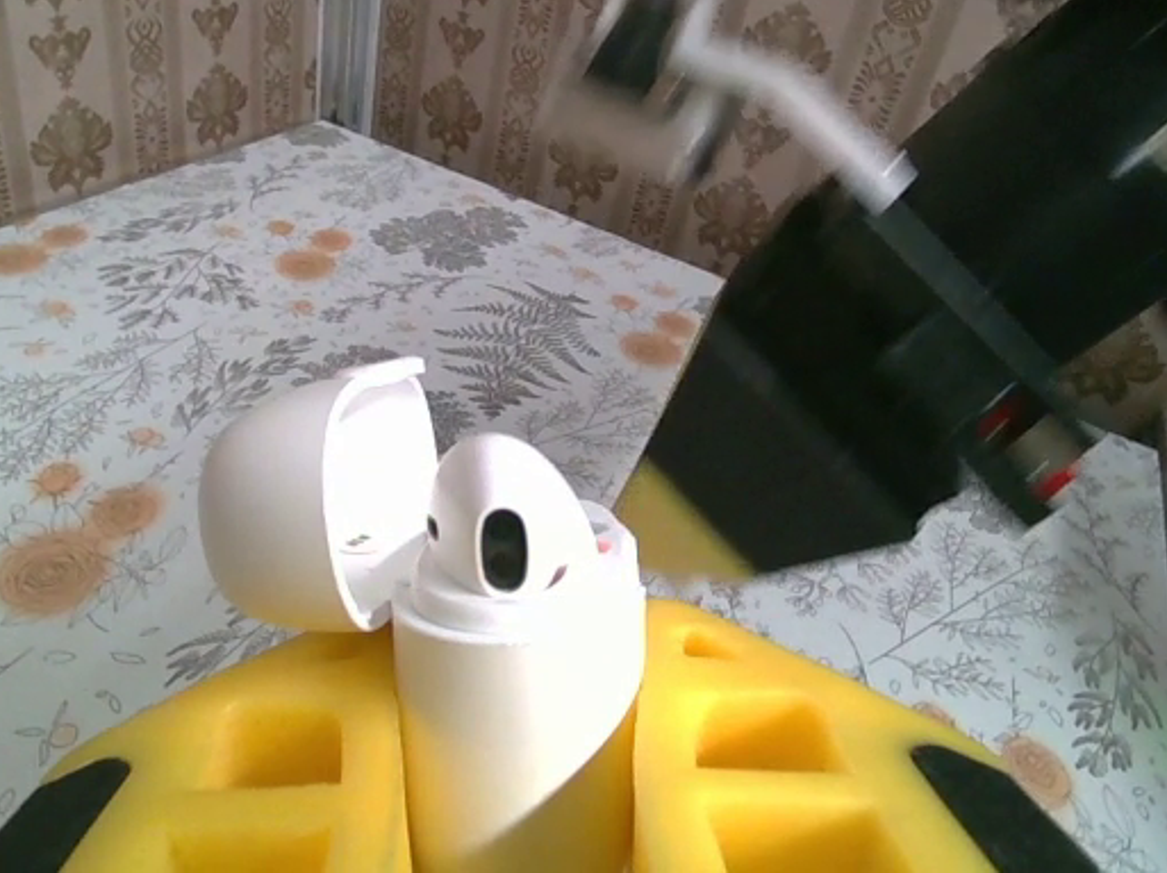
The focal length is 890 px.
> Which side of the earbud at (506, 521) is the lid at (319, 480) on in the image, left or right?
left
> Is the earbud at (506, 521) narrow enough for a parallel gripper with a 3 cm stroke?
Yes.
